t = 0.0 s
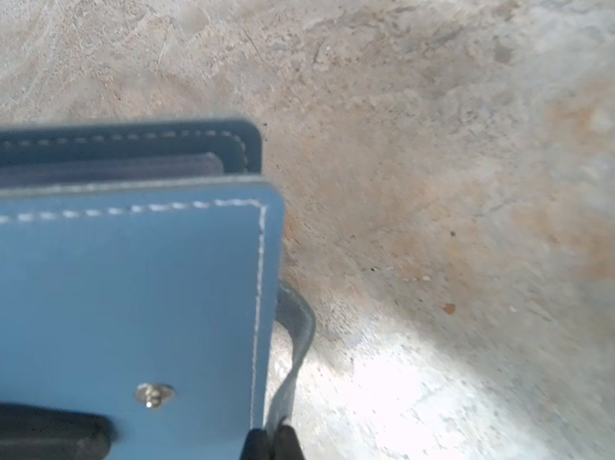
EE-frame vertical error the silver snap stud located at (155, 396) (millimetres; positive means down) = -17
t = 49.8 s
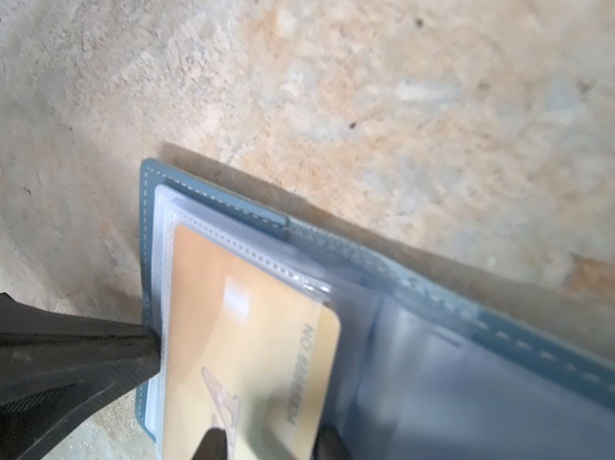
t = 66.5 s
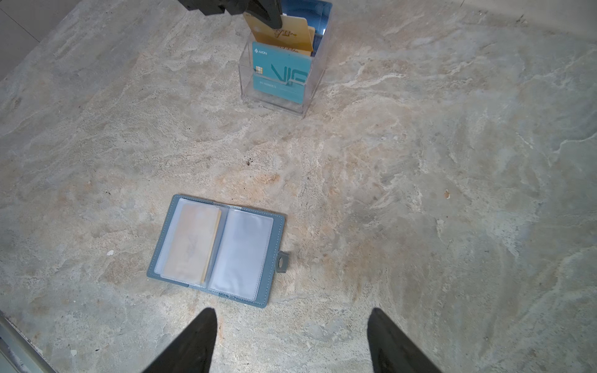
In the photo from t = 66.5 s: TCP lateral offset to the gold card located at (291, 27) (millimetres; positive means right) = 8
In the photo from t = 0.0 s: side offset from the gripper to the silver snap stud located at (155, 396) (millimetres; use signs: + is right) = -23
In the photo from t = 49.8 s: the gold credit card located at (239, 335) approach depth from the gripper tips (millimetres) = 14
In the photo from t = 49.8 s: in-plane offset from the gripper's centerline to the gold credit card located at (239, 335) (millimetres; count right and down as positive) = (-5, -22)
